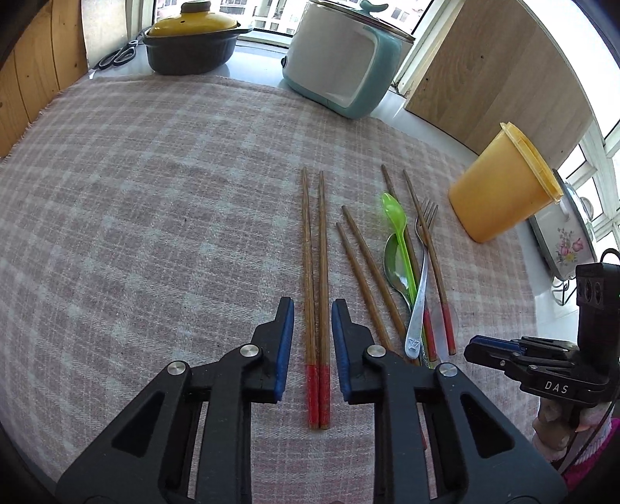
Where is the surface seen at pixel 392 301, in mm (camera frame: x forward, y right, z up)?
(187, 68, -47)

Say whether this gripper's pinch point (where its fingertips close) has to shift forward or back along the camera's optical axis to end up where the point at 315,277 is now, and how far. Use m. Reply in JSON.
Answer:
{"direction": "forward", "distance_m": 0.052}

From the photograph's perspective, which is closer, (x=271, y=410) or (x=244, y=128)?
(x=271, y=410)

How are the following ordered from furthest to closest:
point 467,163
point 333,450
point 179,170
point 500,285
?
point 467,163 → point 500,285 → point 179,170 → point 333,450

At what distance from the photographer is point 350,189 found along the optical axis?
0.775 feet

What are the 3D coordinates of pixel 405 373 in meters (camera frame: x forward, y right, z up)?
(0.063, 0.030, -0.040)

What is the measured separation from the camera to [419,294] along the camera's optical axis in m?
0.191

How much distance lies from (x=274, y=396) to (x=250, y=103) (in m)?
0.306

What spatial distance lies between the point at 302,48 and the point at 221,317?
33.0 centimetres

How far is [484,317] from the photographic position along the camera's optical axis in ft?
0.721

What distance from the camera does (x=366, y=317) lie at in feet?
0.590

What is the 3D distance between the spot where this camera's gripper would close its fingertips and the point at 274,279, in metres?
0.050

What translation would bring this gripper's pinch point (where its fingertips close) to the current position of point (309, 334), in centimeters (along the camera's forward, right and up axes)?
(2.9, -0.1, -2.8)

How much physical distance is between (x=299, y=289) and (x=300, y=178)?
0.353 ft

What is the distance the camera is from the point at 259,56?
35.2 cm

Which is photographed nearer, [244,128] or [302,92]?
[244,128]

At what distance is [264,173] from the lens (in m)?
0.212

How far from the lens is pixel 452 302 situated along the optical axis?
21.3 centimetres

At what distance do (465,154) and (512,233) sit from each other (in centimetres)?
19.9

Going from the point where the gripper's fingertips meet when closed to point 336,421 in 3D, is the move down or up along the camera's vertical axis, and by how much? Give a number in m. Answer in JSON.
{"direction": "down", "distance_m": 0.090}

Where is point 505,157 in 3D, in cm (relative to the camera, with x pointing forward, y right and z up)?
(19.1, 22.0, 10.0)

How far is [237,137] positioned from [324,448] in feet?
0.942

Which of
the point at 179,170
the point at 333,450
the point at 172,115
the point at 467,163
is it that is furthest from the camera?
the point at 467,163

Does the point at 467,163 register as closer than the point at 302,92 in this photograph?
No

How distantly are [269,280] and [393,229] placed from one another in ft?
0.391

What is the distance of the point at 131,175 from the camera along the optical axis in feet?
0.554

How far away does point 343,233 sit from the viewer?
0.204 meters
